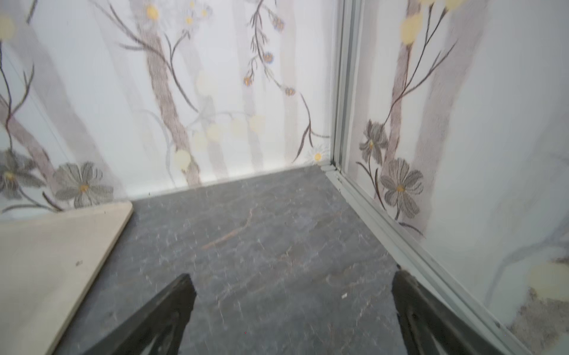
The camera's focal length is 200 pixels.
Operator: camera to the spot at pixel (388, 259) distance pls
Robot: About 11.4 in from the camera.
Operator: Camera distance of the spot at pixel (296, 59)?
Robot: It's roughly 18.0 in from the lens.
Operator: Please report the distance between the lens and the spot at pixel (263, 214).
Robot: About 14.8 in.
